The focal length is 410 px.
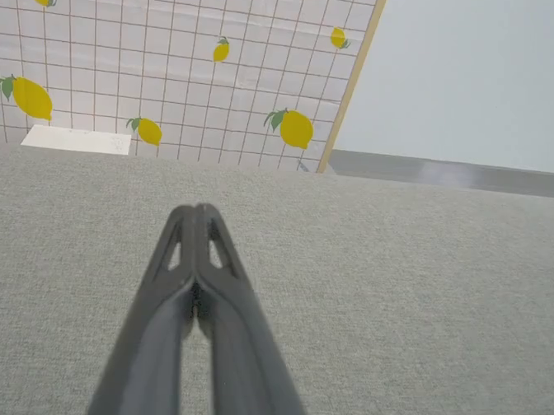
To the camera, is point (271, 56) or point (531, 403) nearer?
point (531, 403)

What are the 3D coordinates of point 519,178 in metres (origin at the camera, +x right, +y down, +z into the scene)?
(0.752, -0.097, 1.465)

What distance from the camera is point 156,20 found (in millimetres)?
741

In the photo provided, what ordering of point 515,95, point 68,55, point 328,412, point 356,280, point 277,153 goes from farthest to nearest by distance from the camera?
point 515,95 > point 277,153 > point 68,55 > point 356,280 > point 328,412

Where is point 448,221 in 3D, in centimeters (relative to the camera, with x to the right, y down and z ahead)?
(15.5, 1.2, 41.9)

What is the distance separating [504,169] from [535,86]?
269mm

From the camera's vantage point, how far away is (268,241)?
12.36 inches

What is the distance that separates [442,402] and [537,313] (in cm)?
13.4

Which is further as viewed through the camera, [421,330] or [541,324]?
[541,324]

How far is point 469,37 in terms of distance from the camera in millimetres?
1126

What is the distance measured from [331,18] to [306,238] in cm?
64.7

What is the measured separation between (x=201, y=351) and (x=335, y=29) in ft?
2.572

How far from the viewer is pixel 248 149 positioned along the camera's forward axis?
3.152 ft

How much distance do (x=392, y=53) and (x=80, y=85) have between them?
782mm

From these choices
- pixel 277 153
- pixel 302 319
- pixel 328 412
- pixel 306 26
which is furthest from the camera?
pixel 277 153

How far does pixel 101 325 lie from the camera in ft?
0.690

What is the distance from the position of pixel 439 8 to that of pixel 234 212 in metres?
0.973

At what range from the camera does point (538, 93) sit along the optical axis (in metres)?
1.279

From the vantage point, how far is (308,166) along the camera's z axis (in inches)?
40.48

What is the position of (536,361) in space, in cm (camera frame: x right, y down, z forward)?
(15.7, 9.5, 29.0)

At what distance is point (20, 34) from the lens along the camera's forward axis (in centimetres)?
68.4

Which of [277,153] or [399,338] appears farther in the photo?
[277,153]

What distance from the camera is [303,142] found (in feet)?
3.233
